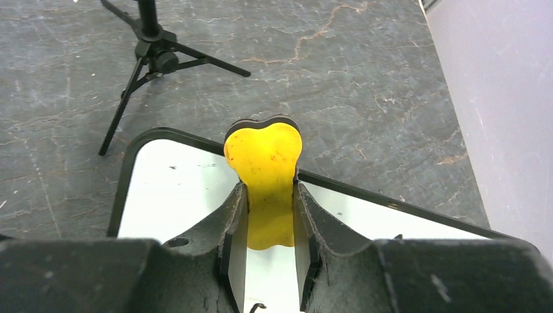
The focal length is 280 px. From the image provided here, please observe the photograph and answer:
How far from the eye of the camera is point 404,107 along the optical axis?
42.6cm

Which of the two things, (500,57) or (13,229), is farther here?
(500,57)

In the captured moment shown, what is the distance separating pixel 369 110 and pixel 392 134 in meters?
0.048

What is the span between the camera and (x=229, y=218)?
9.6 centimetres

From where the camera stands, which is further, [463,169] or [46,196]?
[463,169]

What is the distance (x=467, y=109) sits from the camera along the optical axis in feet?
1.549

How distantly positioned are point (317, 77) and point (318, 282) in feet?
1.173

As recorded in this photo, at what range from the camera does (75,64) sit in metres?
0.296

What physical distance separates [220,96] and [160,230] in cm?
21.1

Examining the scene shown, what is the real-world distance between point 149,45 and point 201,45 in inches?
4.21

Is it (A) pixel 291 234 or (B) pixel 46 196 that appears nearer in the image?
(A) pixel 291 234

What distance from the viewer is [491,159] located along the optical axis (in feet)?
1.450

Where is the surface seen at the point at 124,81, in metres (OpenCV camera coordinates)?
(-0.165, -0.084, 0.307)

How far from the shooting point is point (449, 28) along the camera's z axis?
51.3cm

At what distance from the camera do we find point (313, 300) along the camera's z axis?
7.4 cm

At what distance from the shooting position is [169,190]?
153mm

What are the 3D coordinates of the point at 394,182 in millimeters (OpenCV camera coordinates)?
(162, 33, 380)

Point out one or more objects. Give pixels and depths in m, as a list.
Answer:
- yellow eraser (264, 150): 0.133 m
